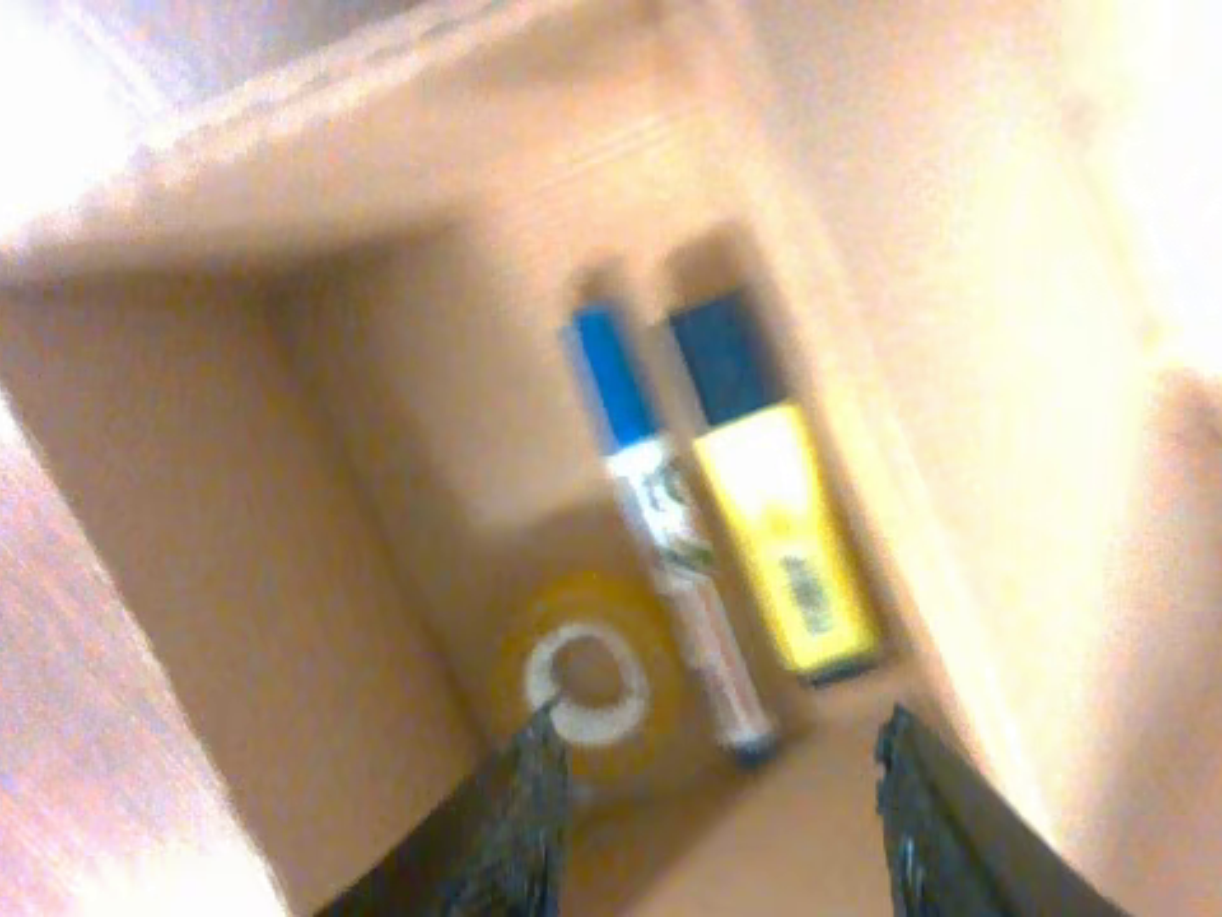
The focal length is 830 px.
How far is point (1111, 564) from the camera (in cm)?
18.1
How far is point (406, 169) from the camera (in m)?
0.18
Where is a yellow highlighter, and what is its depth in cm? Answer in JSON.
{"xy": [754, 449], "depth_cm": 22.4}
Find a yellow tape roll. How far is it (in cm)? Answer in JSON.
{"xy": [596, 620], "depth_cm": 23.4}
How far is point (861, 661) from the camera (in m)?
0.24
